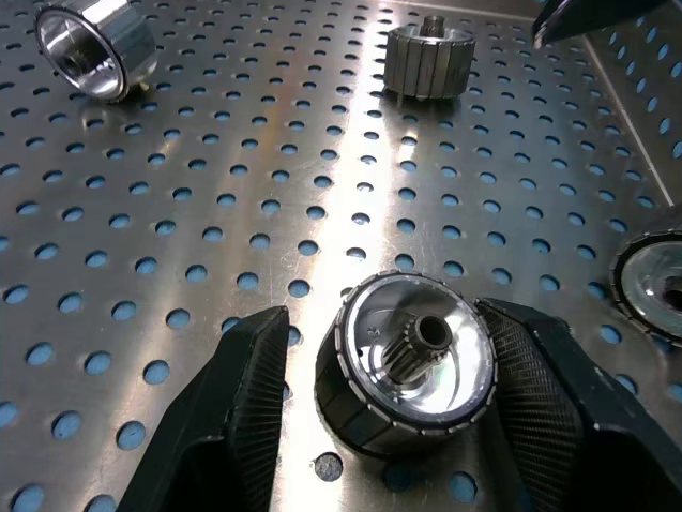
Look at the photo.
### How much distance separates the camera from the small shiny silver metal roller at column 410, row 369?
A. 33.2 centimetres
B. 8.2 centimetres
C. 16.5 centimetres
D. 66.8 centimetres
B

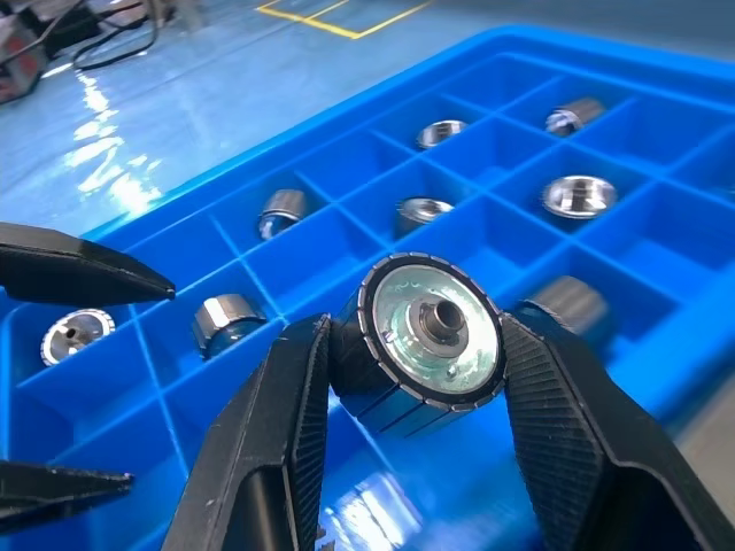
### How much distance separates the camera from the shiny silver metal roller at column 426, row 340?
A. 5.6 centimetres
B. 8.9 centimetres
B

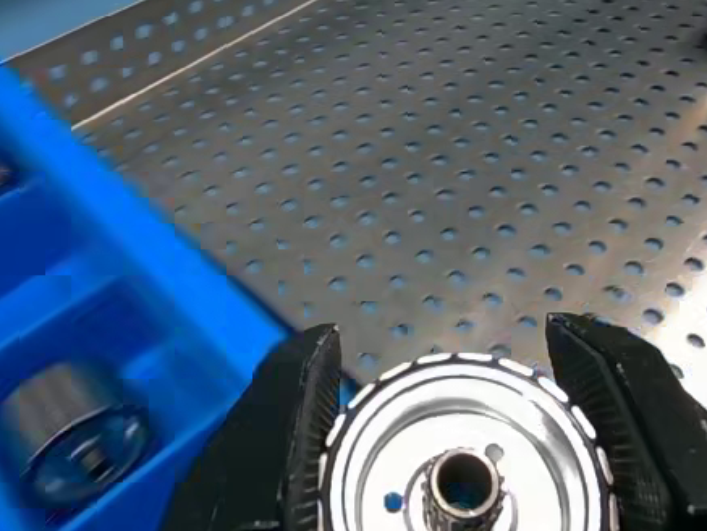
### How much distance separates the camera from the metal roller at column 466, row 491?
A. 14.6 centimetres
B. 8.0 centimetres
B

